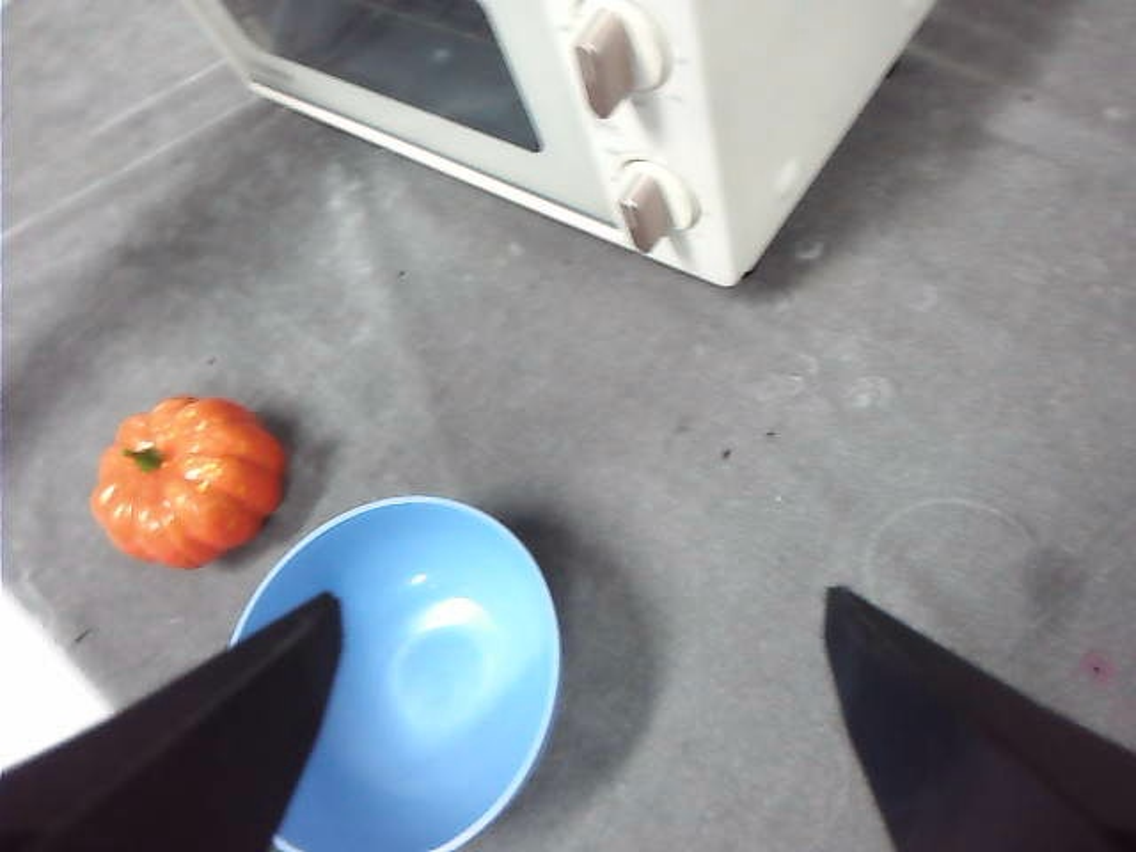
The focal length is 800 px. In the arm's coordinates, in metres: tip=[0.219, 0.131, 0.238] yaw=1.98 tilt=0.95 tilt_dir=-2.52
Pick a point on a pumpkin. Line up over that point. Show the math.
Pumpkin: pixel (187, 481)
Where the gripper would land: (737, 791)
Offset right in the picture ≈ -0.230 m
Offset up in the picture ≈ 0.127 m
Picture right, in the arm's axes = (cos(yaw), sin(yaw)) = (cos(1.98), sin(1.98)) = (-0.398, 0.917)
Picture up, in the arm's axes = (-sin(yaw), cos(yaw)) = (-0.917, -0.398)
Move = offset right · picture right + offset up · picture up = -0.230 · (-0.398, 0.917) + 0.127 · (-0.917, -0.398) = (-0.025, -0.261) m
Target = tip + move = (0.219, 0.131) + (-0.025, -0.261) = (0.194, -0.130) m
Distance to move = √((-0.025)² + (-0.261)²) = 0.262 m
Lined up already (within 0.02 m)? 0.262 ≥ 0.02, so no
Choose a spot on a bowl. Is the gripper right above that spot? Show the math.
Bowl: pixel (428, 668)
Where the gripper would land: (737, 791)
Offset right in the picture ≈ -0.126 m
Offset up in the picture ≈ 0.049 m
Picture right, in the arm's axes = (cos(yaw), sin(yaw)) = (cos(1.98), sin(1.98)) = (-0.398, 0.917)
Picture up, in the arm's axes = (-sin(yaw), cos(yaw)) = (-0.917, -0.398)
Move = offset right · picture right + offset up · picture up = -0.126 · (-0.398, 0.917) + 0.049 · (-0.917, -0.398) = (0.005, -0.135) m
Target = tip + move = (0.219, 0.131) + (0.005, -0.135) = (0.224, -0.004) m
Distance to move = √(0.005² + (-0.135)²) = 0.135 m
Lined up (within 0.02 m)? 0.135 ≥ 0.02, so no
